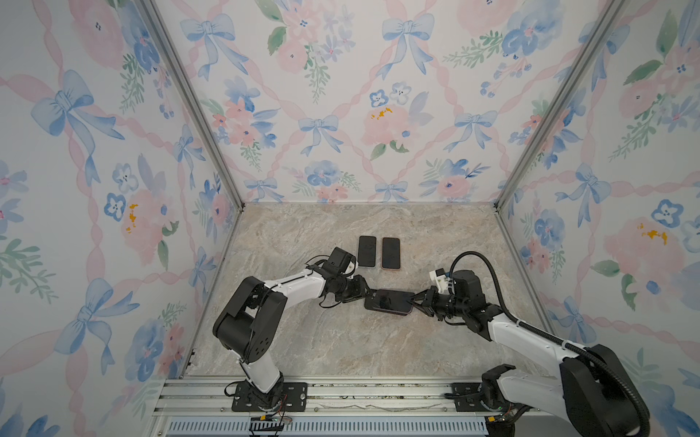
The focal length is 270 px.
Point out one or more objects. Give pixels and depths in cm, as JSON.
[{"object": "black phone", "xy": [366, 250], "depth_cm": 107.1}]
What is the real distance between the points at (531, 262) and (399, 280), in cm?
53.2
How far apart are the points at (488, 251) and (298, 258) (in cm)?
74.8
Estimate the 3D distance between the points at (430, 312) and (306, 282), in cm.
37.9
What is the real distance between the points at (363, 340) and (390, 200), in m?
0.650
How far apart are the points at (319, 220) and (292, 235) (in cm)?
13.4
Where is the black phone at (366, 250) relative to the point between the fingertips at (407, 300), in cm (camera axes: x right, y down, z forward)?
-11.7, -14.1, 22.3
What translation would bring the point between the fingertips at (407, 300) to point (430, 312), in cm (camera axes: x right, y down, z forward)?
4.9, 1.4, -7.9
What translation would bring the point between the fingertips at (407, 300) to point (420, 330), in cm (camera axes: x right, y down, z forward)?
4.7, 10.7, 3.4
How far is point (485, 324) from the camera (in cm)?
62.7
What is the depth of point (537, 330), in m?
0.528
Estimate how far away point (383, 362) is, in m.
0.819
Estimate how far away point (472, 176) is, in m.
1.157
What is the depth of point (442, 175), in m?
1.159
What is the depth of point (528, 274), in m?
1.073
